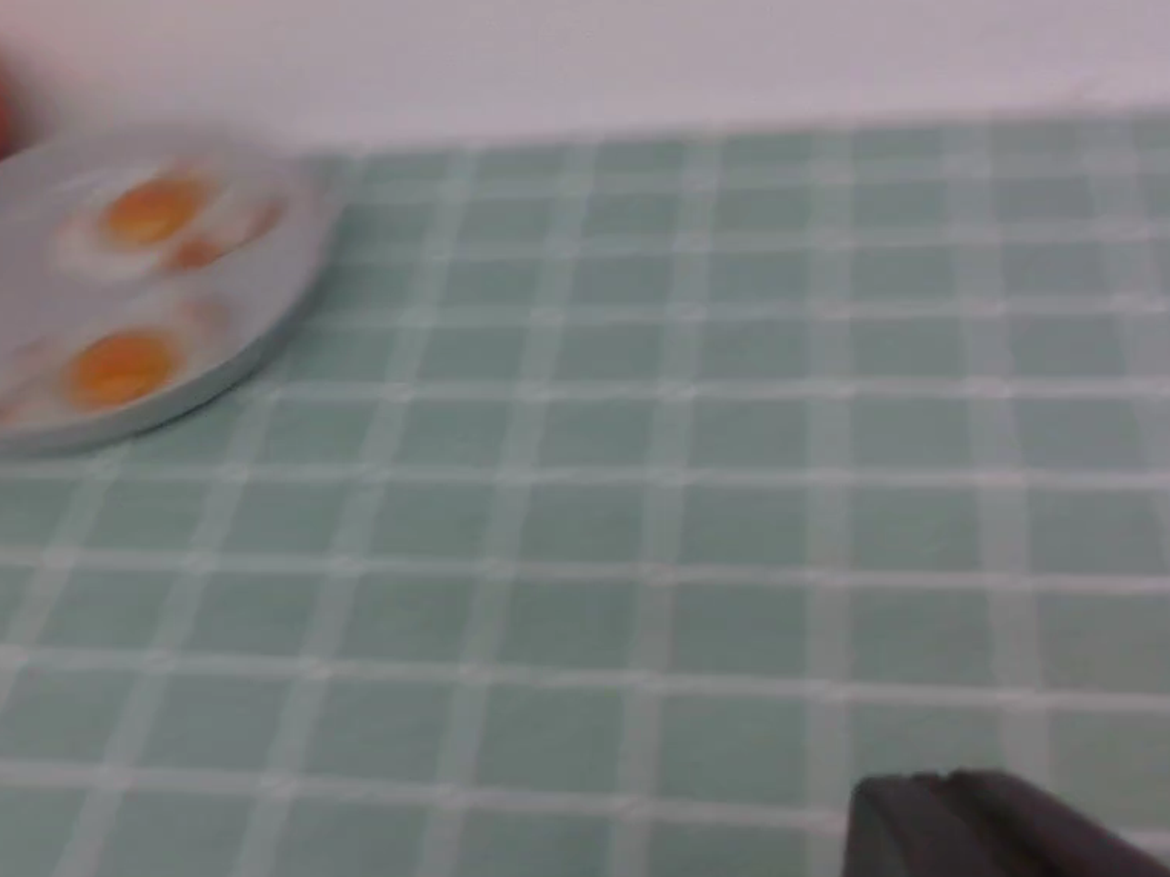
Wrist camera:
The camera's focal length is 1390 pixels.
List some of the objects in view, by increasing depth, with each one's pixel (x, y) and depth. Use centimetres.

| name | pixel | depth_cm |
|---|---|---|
| orange fruit | [126, 365] | 50.2 |
| fried egg | [123, 230] | 56.6 |

